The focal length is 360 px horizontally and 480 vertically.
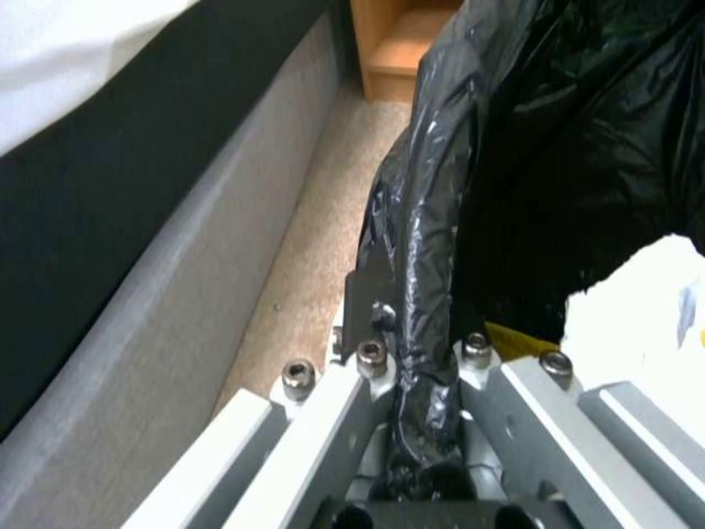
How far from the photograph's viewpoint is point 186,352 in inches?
16.60

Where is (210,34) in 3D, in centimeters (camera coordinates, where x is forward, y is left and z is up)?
(40.1, 15.9, 19.8)

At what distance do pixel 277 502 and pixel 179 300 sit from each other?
38.2cm

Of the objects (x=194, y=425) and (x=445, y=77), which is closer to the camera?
(x=445, y=77)

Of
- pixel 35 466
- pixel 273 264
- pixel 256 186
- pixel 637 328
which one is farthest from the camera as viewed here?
pixel 273 264

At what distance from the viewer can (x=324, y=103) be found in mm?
743

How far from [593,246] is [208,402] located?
0.46m

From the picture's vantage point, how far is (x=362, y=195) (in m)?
0.64

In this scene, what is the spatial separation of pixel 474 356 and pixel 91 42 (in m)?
0.34

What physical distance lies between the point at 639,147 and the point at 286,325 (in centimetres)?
44.3

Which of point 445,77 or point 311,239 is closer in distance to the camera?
point 445,77

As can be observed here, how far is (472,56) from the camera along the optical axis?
0.353ft

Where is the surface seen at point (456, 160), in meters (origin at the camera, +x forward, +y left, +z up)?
(0.105, -0.031, 0.023)

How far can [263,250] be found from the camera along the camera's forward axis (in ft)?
1.83

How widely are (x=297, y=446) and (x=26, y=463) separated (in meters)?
0.36

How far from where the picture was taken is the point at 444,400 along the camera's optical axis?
0.301ft

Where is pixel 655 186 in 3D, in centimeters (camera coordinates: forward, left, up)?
(19.5, -17.1, 3.3)

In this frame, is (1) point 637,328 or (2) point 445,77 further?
(1) point 637,328

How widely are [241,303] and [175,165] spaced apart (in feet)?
0.60

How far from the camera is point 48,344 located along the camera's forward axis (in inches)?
12.33

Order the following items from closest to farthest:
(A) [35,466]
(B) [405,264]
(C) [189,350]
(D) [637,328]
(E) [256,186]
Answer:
(B) [405,264] → (D) [637,328] → (A) [35,466] → (C) [189,350] → (E) [256,186]

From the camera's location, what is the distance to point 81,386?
1.058ft

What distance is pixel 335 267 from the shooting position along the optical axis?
56.9 centimetres
